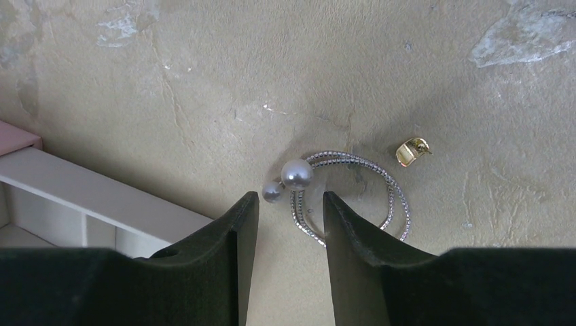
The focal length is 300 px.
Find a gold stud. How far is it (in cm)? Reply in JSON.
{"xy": [414, 147], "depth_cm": 13.5}
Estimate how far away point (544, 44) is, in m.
0.109
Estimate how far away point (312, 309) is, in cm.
19.4
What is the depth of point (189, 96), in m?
0.147
